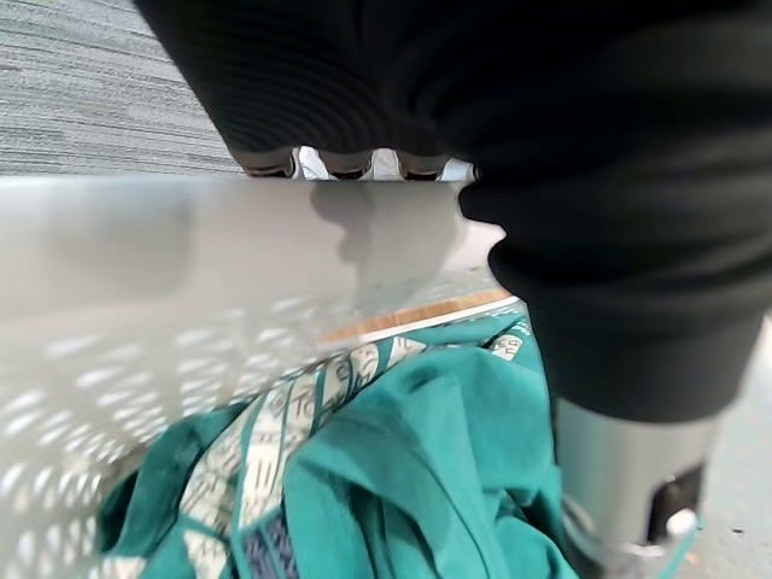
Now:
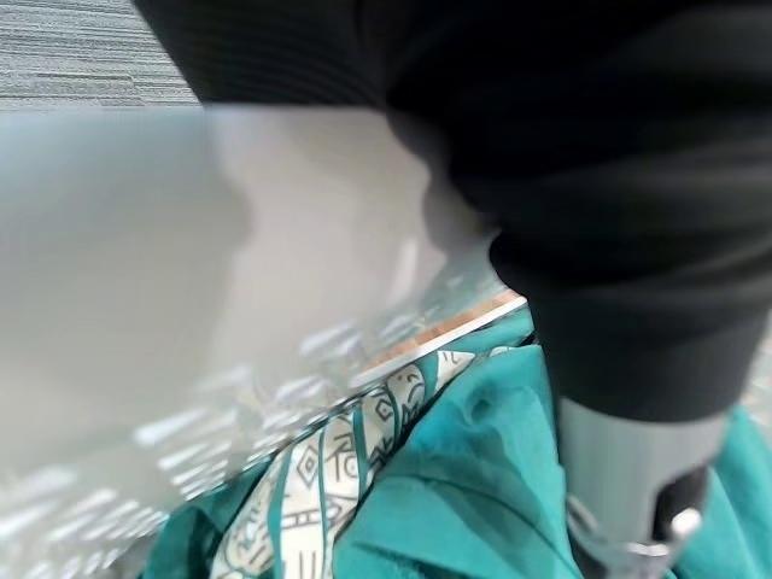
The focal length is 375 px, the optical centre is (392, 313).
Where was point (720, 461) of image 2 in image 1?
hidden
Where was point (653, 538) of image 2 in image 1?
on the gripper
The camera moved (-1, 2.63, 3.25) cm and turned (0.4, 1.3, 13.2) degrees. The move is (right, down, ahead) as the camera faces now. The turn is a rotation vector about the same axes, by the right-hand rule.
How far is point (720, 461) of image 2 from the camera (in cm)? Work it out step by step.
Match in image 1: hidden, so can't triangulate
Estimated depth ≈ 14.5 cm
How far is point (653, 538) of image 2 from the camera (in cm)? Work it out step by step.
Match in image 1: it moves with the camera, so can't triangulate
Estimated depth ≈ 6.7 cm
